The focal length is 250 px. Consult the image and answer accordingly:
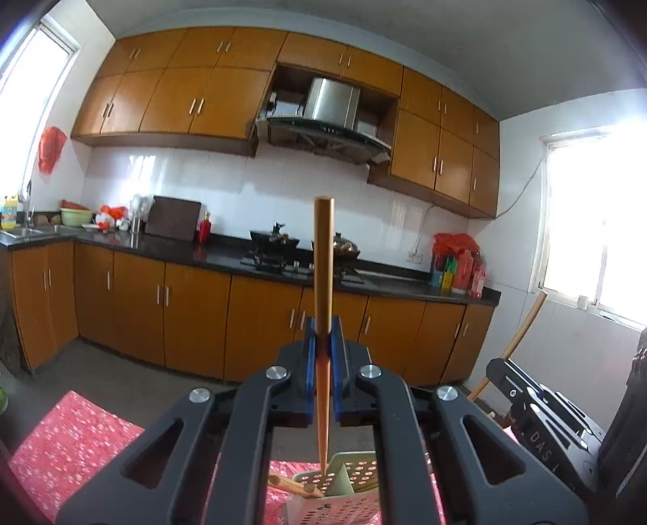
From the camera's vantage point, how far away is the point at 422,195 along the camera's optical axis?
183.3cm

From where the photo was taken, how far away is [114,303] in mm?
1098

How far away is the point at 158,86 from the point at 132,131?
36.6cm

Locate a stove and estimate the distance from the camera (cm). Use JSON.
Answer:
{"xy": [275, 259], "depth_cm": 149.5}

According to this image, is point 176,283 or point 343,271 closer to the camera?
point 176,283

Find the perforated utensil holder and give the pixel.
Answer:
(344, 485)

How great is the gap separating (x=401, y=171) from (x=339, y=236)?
2.044ft

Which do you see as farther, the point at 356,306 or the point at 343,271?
the point at 343,271

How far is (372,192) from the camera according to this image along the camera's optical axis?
6.294ft

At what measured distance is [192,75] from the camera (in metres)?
1.144

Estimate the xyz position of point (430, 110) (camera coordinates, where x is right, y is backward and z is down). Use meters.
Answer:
(0.822, -1.513, -1.173)

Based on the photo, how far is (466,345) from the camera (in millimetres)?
1642

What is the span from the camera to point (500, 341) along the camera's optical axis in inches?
60.19

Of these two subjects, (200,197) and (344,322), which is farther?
(200,197)

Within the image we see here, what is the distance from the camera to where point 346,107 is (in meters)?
1.459

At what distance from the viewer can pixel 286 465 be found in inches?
12.79

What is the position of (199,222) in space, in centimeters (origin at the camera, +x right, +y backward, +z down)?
(-92.0, -167.7, -31.0)

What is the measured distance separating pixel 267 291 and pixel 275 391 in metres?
1.247

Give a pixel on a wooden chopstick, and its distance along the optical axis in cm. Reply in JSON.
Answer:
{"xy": [324, 283], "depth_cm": 9.2}

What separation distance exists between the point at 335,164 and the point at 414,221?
83.3 centimetres
